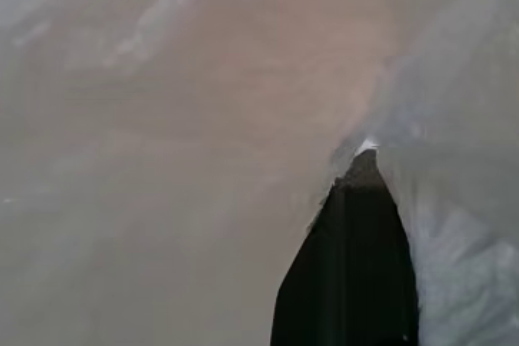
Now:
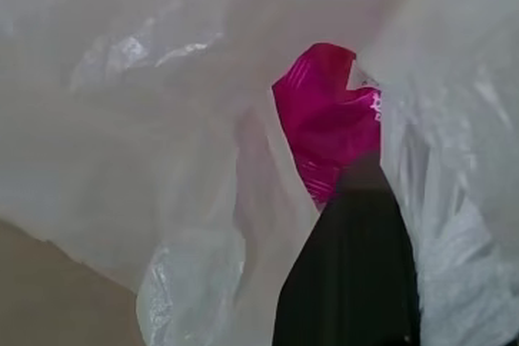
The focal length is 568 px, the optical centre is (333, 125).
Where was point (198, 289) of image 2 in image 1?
out of view
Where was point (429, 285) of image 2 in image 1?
moved
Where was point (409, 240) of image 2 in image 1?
on the gripper
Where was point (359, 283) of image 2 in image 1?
on the gripper
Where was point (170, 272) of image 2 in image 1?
out of view
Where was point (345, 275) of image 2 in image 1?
on the gripper
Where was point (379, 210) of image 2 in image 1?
on the gripper
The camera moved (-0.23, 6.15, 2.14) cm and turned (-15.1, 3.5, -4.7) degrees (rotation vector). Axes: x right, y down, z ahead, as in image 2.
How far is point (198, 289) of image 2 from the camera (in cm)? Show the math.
Same point in image 1: out of view, so can't triangulate
Depth ≈ 12.2 cm
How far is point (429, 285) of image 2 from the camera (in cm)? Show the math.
Same point in image 1: it moved, so can't triangulate
Depth ≈ 6.3 cm
